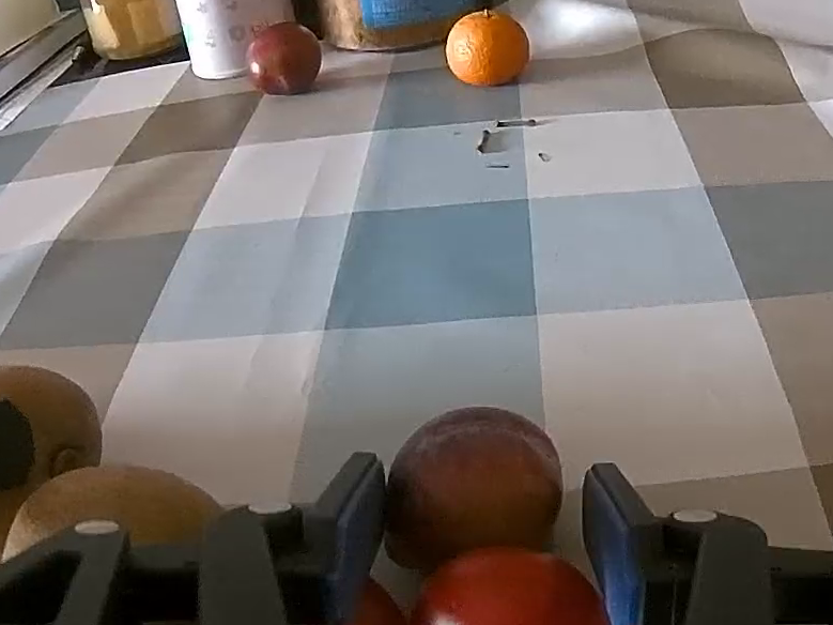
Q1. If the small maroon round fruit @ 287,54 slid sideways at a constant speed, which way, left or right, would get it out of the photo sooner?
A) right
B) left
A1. B

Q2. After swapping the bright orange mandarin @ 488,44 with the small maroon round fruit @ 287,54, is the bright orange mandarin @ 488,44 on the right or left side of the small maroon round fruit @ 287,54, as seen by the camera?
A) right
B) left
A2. B

